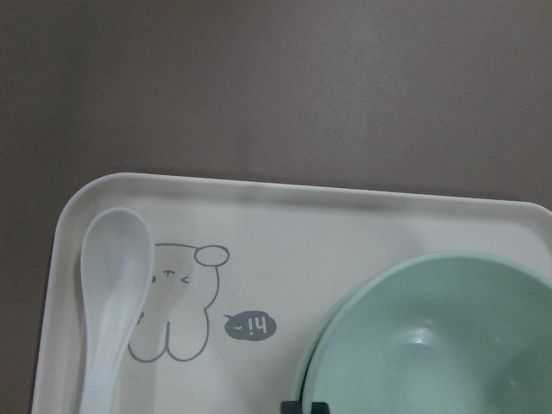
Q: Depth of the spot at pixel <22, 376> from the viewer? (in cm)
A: 20.2cm.
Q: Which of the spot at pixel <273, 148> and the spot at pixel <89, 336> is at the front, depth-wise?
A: The spot at pixel <89, 336>.
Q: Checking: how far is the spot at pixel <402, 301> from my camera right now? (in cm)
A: 19.7cm.
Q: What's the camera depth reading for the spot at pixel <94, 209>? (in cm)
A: 21.6cm.
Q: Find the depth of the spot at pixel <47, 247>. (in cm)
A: 21.5cm.
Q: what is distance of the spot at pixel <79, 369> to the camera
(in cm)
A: 20.3cm.
